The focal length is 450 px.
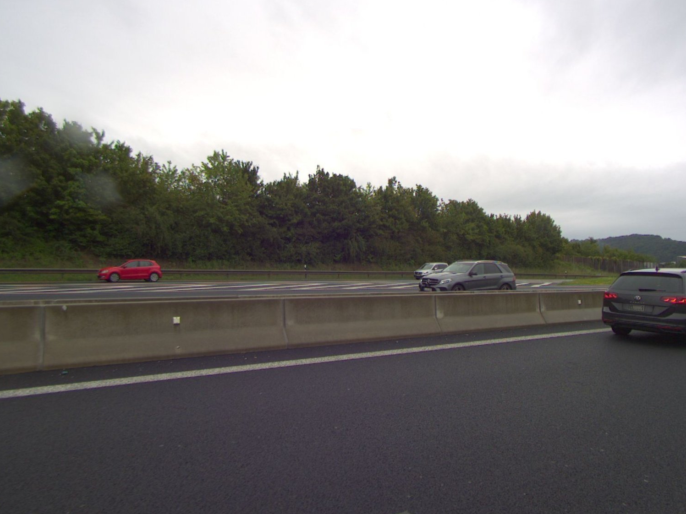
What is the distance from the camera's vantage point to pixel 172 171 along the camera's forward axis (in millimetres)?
41547

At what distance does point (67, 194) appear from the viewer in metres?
32.9

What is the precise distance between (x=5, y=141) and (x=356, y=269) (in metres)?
30.9

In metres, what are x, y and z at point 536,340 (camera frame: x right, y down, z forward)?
(3.67, 1.53, 8.75)

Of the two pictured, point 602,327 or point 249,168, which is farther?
point 249,168

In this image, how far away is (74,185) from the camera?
109 ft

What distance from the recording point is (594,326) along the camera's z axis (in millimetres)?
9925

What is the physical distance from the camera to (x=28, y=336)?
5.67 metres

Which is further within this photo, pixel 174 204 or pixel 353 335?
pixel 174 204

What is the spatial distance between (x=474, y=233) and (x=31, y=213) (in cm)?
5519

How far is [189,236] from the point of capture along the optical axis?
39.5 metres

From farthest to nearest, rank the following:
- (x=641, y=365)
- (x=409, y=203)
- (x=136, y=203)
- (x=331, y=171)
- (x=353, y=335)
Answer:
(x=409, y=203) > (x=331, y=171) > (x=136, y=203) > (x=353, y=335) > (x=641, y=365)

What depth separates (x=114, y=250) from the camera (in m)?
35.4

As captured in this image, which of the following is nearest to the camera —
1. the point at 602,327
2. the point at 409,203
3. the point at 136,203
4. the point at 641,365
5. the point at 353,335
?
the point at 641,365

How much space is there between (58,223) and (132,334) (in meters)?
32.9

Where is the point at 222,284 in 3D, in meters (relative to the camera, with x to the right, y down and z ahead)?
(-6.64, 1.42, 24.45)

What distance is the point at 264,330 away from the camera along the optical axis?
7.32 meters

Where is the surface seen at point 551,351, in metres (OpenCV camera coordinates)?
(3.48, 1.53, 7.73)

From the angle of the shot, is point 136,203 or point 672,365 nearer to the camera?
point 672,365

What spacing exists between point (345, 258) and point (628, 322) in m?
43.3

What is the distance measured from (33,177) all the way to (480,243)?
192 feet

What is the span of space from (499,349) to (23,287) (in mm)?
19525

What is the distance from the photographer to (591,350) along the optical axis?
776 cm
